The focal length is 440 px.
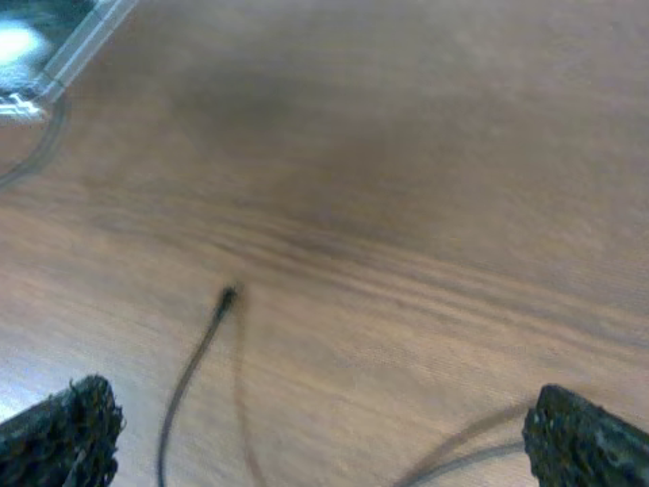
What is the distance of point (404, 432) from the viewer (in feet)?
0.85

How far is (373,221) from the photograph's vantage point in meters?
0.31

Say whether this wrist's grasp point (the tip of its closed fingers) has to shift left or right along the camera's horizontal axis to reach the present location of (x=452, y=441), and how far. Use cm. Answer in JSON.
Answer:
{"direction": "right", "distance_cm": 7.4}

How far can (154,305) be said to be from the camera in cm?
33.1

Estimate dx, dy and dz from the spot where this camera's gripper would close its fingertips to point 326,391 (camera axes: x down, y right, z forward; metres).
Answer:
(0.060, 0.001, 0.184)

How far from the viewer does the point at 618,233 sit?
272 mm

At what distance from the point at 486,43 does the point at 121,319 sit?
357 mm

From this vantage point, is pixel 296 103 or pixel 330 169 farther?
pixel 296 103

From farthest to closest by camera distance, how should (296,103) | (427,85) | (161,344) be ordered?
(296,103) → (427,85) → (161,344)

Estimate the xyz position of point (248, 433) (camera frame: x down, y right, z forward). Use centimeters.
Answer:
(12.2, -4.9, 28.1)

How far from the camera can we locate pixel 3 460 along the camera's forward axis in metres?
0.06

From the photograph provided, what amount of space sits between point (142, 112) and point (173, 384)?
0.25 m

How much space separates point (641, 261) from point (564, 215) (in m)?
0.05

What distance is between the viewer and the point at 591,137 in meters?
0.30

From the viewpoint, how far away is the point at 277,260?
32.0cm

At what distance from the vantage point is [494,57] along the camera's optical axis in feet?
1.12

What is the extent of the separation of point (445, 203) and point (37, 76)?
243 mm

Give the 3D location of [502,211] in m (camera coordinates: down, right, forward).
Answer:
(-0.021, 0.120, 0.294)

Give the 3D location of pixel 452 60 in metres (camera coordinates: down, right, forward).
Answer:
(-0.147, 0.103, 0.349)

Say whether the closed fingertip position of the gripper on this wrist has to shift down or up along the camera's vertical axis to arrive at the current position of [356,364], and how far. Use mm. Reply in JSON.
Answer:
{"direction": "down", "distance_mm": 43}

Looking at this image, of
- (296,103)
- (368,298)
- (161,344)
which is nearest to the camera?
(368,298)

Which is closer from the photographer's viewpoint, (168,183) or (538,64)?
(538,64)

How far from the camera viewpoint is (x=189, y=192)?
362 mm

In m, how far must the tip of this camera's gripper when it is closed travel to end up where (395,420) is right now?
0.19

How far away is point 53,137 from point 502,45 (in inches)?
16.38

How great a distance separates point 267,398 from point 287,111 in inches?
8.96

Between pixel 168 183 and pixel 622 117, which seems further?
pixel 168 183
